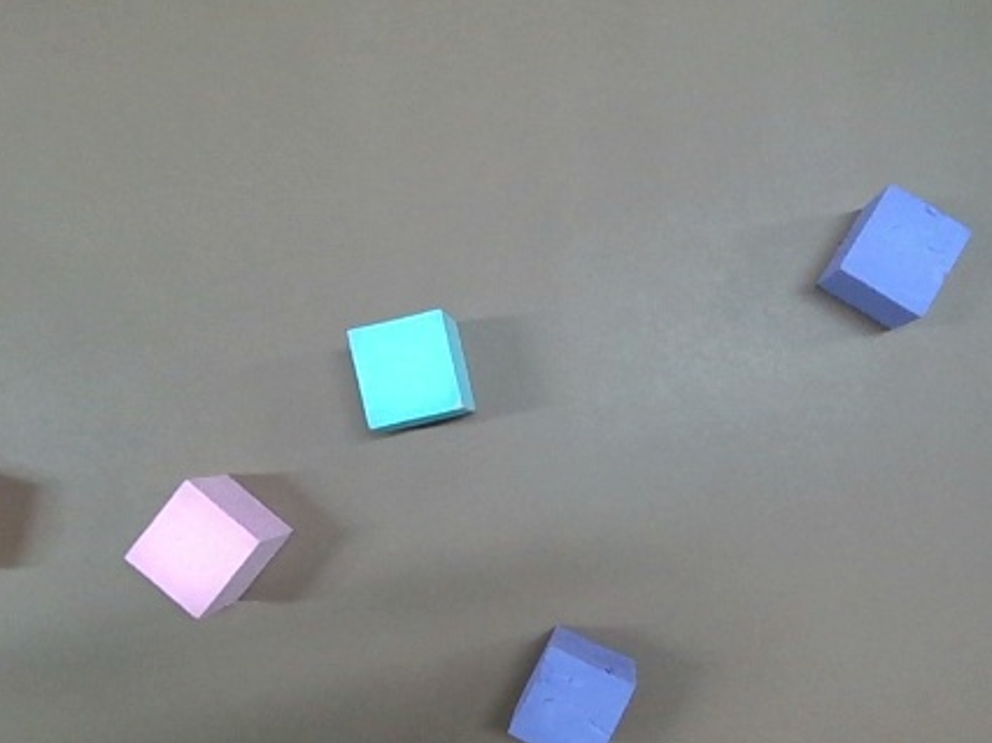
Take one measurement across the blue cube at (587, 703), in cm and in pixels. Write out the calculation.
Real span ≈ 5.9 cm
Endpoints: (532, 678), (619, 718)
Span in the image = √((619 − 532)² + (718 − 678)²) = 96 px
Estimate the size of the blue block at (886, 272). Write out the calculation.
Real span ≈ 7.4 cm
Endpoints: (863, 311), (928, 203)
Span in the image = √((928 − 863)² + (311 − 203)²) = 126 px
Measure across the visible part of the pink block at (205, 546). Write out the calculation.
Real span ≈ 7.9 cm
Endpoints: (168, 592), (250, 494)
Span in the image = √((250 − 168)² + (592 − 494)²) = 128 px
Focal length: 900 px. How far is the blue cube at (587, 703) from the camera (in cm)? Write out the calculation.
Distance = focal length × real span ÷ span in the image = 900 × 5.9 ÷ 96 = 55.3 cm
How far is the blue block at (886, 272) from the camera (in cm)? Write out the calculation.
Distance = focal length × real span ÷ span in the image = 900 × 7.4 ÷ 126 = 52.9 cm
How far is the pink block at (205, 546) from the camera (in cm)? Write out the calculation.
Distance = focal length × real span ÷ span in the image = 900 × 7.9 ÷ 128 = 55.5 cm
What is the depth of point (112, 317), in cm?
59.9
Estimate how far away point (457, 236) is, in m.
0.597
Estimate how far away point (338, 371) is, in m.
0.602
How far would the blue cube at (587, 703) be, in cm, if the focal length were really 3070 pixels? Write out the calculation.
Distance = focal length × real span ÷ span in the image = 3070 × 5.9 ÷ 96 = 188.7 cm
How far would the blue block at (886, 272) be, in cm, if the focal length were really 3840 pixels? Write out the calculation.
Distance = focal length × real span ÷ span in the image = 3840 × 7.4 ÷ 126 = 225.5 cm
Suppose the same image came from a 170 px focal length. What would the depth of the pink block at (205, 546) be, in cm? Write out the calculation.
Distance = focal length × real span ÷ span in the image = 170 × 7.9 ÷ 128 = 10.5 cm
